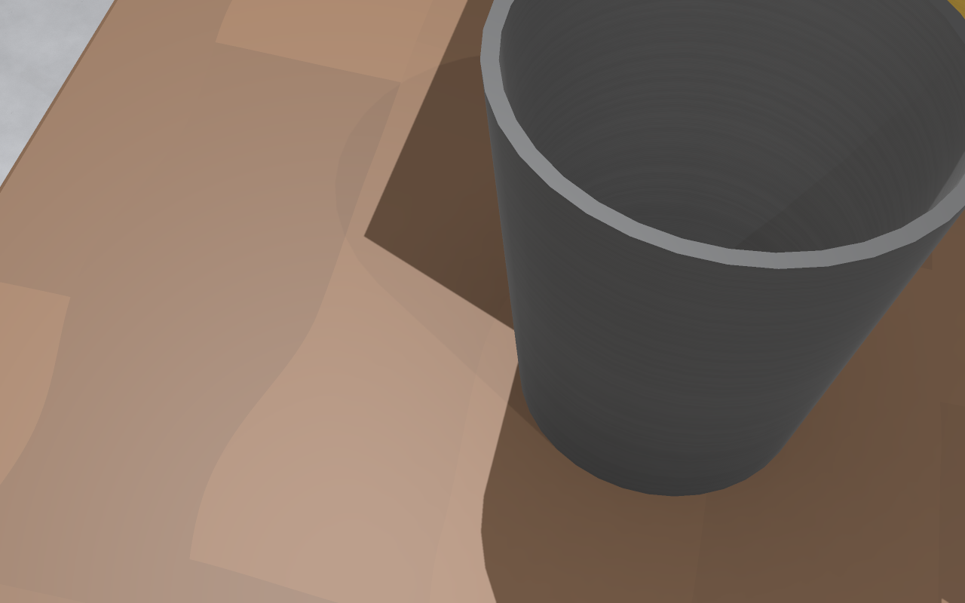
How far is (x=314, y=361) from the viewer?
0.965 ft

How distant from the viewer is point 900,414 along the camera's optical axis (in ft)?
0.964

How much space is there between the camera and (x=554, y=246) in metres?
0.223

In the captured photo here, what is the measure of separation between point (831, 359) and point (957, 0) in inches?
5.05

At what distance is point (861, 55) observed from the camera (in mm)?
258

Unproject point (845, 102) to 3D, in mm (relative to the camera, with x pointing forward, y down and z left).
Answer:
(264, -37, -67)

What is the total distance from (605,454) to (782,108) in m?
0.075

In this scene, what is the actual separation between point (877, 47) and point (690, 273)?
7.4 centimetres

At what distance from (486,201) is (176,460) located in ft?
0.305

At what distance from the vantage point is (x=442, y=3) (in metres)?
0.365

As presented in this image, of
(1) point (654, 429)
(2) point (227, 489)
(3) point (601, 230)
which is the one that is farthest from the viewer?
(2) point (227, 489)

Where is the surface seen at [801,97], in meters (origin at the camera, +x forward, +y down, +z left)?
(0.271, -0.039, -0.061)

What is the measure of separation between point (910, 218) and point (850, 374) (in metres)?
0.061

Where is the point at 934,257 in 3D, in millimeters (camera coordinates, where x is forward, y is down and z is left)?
(320, -10, -102)

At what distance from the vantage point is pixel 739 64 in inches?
10.74

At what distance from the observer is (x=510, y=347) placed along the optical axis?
29.9cm

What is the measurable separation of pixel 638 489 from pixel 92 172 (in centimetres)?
14.3

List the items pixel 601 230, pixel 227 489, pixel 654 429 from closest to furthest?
pixel 601 230
pixel 654 429
pixel 227 489

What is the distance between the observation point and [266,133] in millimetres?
333

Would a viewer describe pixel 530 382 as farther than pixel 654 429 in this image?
Yes

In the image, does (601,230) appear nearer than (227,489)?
Yes

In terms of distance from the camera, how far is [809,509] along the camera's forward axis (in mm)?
279
